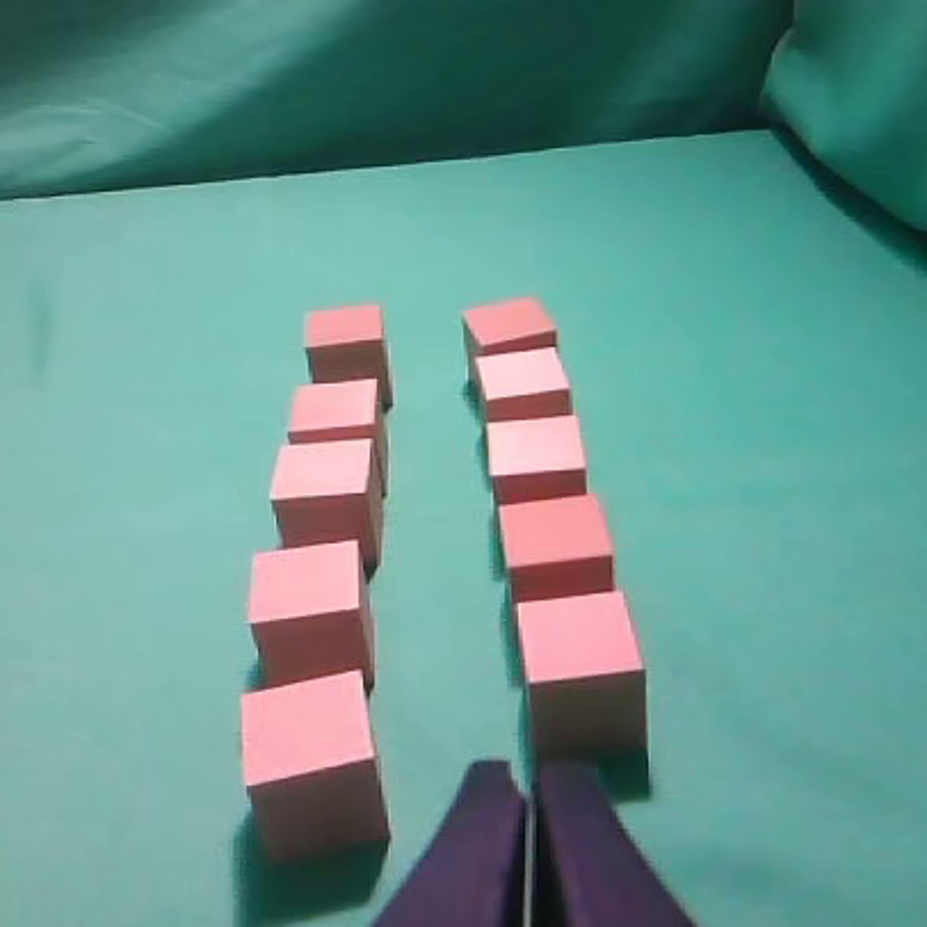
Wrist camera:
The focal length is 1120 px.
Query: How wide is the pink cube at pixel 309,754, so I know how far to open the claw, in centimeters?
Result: 2.9 cm
